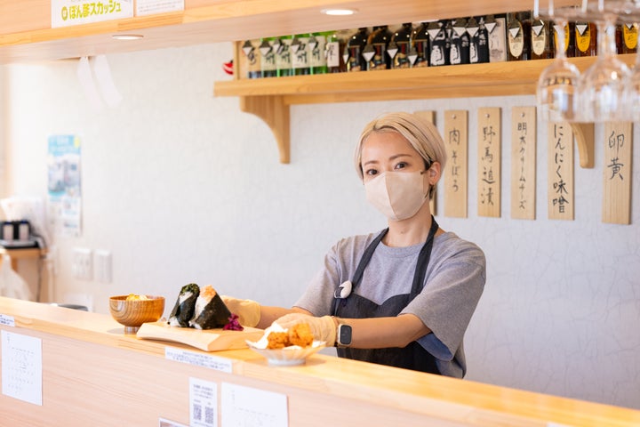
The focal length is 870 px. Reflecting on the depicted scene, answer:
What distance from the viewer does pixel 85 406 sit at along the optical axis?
2.29 m

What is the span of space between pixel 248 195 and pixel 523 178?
58.2 inches

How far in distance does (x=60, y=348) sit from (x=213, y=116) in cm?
219

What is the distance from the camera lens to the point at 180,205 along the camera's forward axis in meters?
4.58

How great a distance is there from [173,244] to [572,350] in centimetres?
224

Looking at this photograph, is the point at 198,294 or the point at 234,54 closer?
the point at 198,294

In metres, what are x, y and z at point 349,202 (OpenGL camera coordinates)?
(0.13, 0.05, -3.88)

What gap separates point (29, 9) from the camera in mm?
2520

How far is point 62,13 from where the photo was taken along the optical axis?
2422 millimetres

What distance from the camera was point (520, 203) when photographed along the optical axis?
333 centimetres

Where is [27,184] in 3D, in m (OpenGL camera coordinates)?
(-1.86, 0.18, -5.55)

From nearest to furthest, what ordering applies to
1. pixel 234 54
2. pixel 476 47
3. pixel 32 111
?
pixel 476 47 → pixel 234 54 → pixel 32 111

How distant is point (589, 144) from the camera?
3119mm

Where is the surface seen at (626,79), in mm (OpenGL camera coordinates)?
(487, 213, -1388)

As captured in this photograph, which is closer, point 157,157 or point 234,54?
point 234,54

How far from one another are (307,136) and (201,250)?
36.5 inches

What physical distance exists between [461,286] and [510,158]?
1224 millimetres

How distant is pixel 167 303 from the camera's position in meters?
4.76

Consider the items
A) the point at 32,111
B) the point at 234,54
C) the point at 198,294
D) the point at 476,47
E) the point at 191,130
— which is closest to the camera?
the point at 198,294

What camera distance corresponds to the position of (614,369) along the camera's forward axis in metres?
3.13

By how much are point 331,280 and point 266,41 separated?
1.45 m

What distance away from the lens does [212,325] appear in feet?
6.59

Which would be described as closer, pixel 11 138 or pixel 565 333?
pixel 565 333
